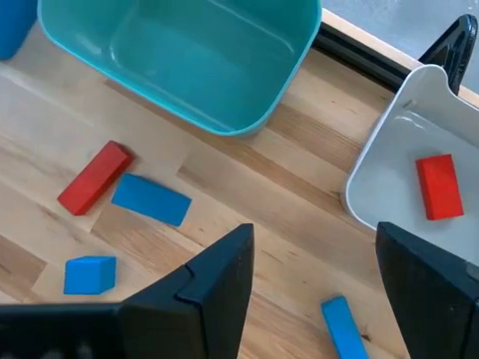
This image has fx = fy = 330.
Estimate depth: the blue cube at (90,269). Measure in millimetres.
About 286mm from the camera.
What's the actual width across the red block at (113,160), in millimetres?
About 27mm.
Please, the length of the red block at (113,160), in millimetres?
close to 78mm
